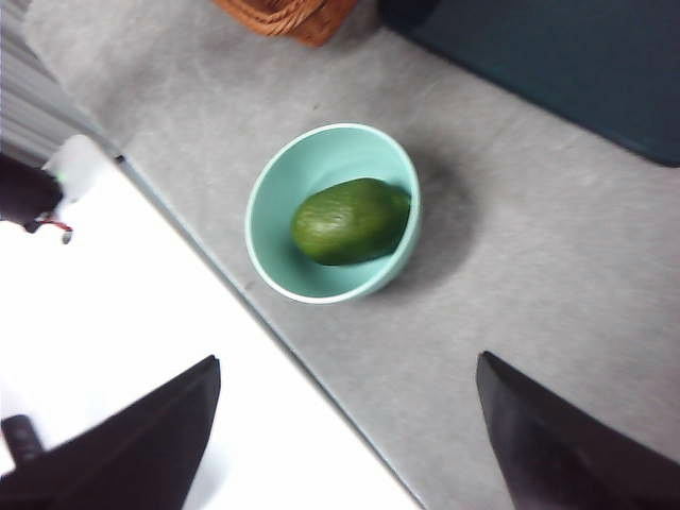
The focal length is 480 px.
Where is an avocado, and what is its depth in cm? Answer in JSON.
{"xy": [351, 220], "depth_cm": 30.1}
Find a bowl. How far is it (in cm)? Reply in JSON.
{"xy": [288, 250], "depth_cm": 34.4}
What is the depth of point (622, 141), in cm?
29.3
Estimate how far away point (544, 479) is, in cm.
8.9
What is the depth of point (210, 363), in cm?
11.6
